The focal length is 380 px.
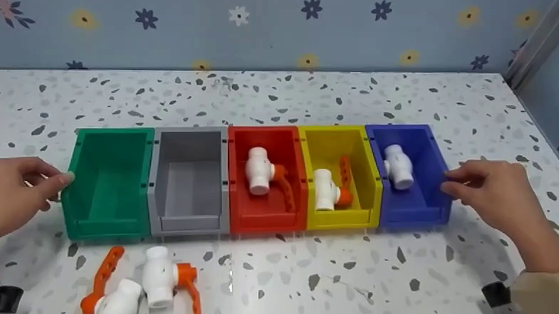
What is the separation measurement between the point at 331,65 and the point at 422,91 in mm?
191

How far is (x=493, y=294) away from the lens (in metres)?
0.47

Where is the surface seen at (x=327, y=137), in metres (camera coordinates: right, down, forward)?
(0.080, -0.032, 0.627)

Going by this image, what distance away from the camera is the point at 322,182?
1.820ft

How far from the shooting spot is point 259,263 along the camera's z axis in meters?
0.51

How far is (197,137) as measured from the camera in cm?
60.4

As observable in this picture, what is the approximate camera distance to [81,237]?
489mm

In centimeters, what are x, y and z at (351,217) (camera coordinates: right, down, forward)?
(10.2, 8.6, 53.1)

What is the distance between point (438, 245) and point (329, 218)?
17.2cm

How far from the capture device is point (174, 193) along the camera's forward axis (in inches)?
22.29

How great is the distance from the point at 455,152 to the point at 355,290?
335 millimetres

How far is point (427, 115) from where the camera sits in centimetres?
73.5

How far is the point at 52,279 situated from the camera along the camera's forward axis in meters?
0.47

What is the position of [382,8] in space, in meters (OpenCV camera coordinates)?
(0.189, -0.271, 0.717)

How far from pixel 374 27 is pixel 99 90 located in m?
0.53

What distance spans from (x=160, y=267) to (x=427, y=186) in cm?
41.4

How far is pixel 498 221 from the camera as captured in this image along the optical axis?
45.8cm
